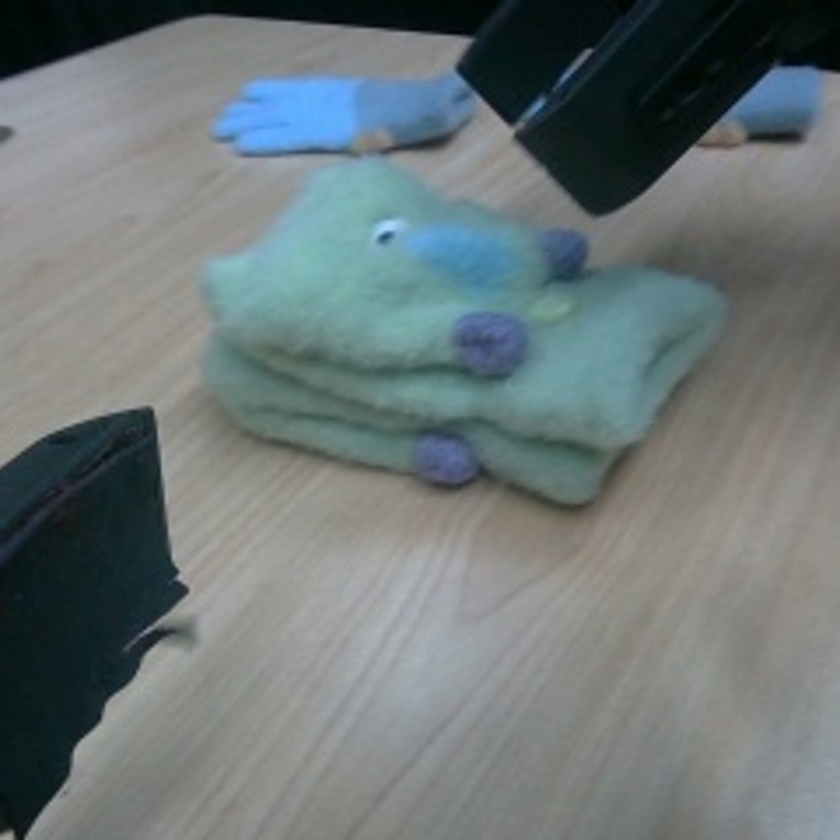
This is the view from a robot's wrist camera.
the depth move for the fuzzy light-blue plush monster toy near (432, 351) to reach the light blue glove near (323, 113), relative to the camera, is farther
the on-screen vertical direction for getting the light blue glove near (323, 113) to the fuzzy light-blue plush monster toy near (432, 351) is down
